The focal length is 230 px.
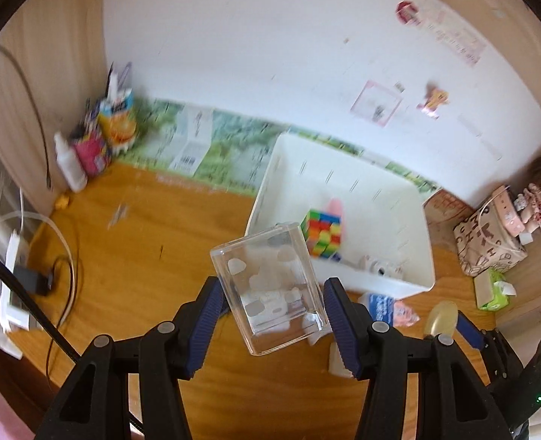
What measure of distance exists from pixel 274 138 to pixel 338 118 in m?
0.13

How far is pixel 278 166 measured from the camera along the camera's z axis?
18.30 inches

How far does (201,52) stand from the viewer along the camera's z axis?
0.31m

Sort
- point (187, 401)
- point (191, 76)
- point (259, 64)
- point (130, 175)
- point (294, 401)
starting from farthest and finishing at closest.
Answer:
point (130, 175)
point (191, 76)
point (259, 64)
point (294, 401)
point (187, 401)

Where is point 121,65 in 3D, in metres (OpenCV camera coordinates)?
(-0.306, -0.319, 0.323)

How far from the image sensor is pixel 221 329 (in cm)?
29.1

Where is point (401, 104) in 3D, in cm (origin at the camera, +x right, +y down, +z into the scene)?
(22.7, -20.1, 31.9)

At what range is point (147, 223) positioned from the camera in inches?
13.89

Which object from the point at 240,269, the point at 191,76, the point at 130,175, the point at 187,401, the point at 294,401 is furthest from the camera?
the point at 130,175

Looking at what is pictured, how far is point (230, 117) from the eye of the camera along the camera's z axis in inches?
16.29

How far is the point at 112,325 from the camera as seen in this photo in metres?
0.25

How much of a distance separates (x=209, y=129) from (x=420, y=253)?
0.48 metres

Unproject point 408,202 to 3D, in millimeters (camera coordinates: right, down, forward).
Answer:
(295, -38, 432)

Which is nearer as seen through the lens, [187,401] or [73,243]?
[187,401]

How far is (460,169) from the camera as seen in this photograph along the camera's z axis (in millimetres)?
375

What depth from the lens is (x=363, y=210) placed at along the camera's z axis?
1.532ft

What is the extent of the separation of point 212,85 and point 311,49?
18.7 cm

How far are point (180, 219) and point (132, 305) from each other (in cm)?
16.4

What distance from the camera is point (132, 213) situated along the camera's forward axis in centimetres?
35.6

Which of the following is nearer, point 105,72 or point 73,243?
point 73,243

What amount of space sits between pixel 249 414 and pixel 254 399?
0.98 inches

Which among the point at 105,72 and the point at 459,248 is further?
the point at 459,248

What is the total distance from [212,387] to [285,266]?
9.62 inches
